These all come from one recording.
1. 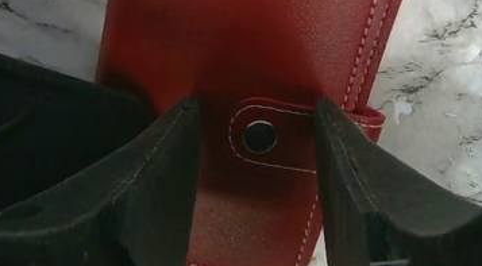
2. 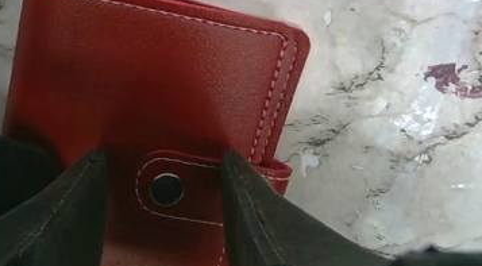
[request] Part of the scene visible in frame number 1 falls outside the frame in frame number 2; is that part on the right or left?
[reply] left
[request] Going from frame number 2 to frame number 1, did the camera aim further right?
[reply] no
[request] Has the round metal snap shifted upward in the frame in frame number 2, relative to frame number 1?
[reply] no
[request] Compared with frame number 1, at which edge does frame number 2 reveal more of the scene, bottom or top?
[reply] top
